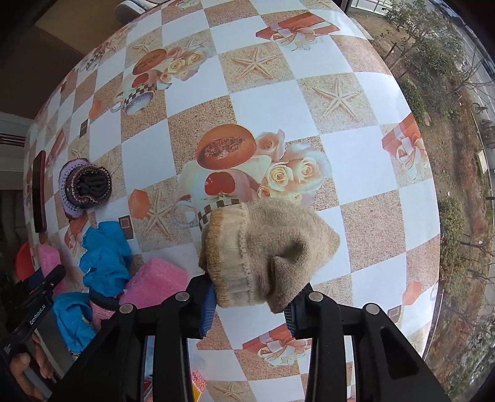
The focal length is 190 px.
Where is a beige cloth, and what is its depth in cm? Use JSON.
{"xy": [262, 249], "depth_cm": 8.4}
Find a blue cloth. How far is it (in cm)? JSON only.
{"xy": [105, 261], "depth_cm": 12.2}
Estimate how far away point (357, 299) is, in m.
0.15
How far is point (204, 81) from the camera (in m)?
0.16
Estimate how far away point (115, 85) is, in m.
0.17
